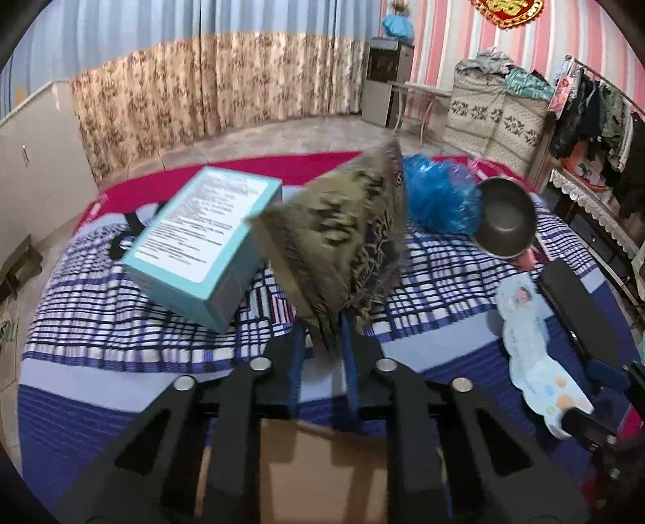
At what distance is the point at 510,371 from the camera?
0.13 m

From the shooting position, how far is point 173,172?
0.25 meters

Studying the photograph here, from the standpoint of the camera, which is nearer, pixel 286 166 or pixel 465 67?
pixel 286 166

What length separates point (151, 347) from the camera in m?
0.12

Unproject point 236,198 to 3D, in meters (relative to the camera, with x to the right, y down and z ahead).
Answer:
(-0.056, -0.038, 0.154)

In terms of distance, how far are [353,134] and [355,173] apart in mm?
2192

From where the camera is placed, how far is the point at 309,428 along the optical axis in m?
0.10

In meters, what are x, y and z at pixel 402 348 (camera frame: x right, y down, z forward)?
(0.050, 0.058, 0.144)

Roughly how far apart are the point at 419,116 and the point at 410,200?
248.8 centimetres

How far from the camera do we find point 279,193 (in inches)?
6.84

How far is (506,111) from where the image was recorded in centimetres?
118.6

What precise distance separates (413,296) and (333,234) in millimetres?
99

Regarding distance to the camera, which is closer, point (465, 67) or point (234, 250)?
point (234, 250)

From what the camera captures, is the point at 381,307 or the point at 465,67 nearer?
the point at 381,307

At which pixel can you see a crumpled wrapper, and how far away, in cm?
(342, 241), 10.6 cm

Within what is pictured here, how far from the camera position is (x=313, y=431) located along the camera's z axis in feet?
0.33

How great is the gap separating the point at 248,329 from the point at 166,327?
5.5cm

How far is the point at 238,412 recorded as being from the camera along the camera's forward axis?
0.05 metres
